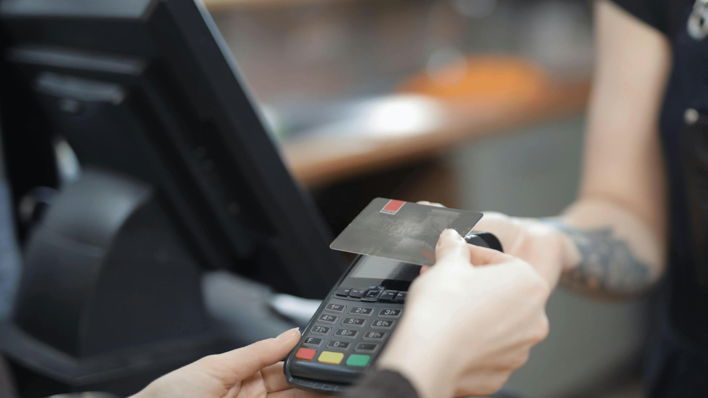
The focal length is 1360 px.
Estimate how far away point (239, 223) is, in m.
0.955
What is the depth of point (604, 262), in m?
1.079
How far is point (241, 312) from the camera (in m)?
1.026
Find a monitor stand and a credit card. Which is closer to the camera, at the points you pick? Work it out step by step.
Monitor stand: pixel (122, 293), depth ≈ 99.1 cm
Credit card: pixel (403, 230), depth ≈ 77.7 cm
Compare the depths: 77.7 < 99.1
Closer: credit card
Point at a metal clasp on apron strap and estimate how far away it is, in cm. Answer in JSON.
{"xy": [704, 5], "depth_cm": 104.8}
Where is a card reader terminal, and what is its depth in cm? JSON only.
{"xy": [355, 321], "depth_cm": 76.9}
